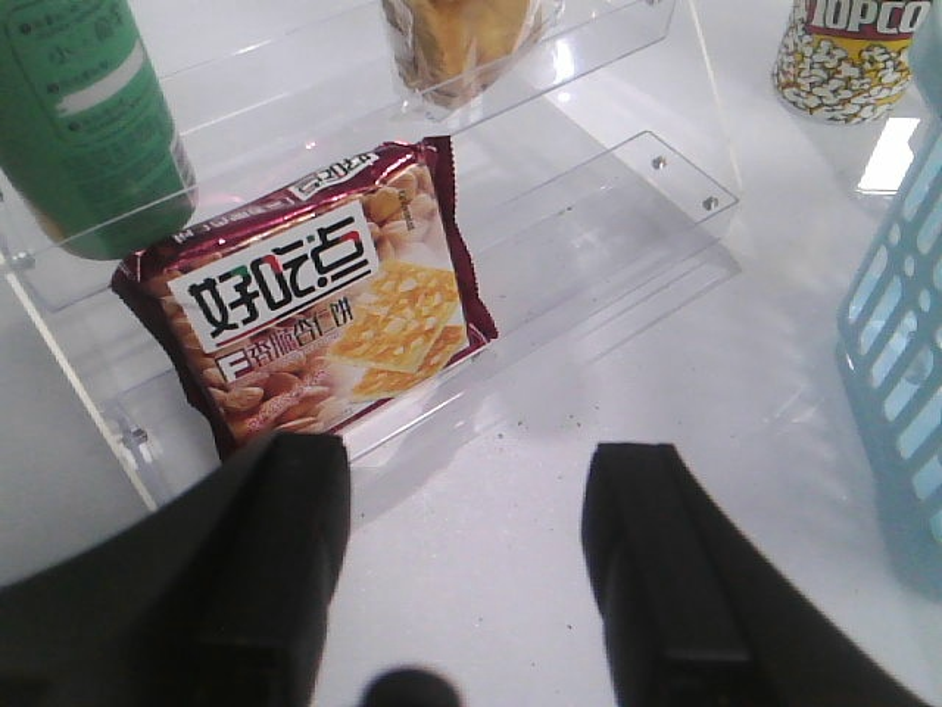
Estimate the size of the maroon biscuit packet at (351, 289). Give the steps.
Physical size ≈ 13.6 cm
Opposite edges: (175, 368), (462, 241)
Size in the image = sqrt((462 - 175)^2 + (368 - 241)^2) = 314 px
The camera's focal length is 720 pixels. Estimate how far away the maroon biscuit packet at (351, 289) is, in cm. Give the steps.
Depth = focal length * physical size / size in the image = 720 * 13.6 / 314 = 31.2 cm
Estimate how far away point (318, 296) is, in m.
0.302
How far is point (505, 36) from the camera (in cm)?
34.2
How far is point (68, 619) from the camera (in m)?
0.067
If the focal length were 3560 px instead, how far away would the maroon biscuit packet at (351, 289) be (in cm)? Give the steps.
Depth = focal length * physical size / size in the image = 3560 * 13.6 / 314 = 154.2 cm
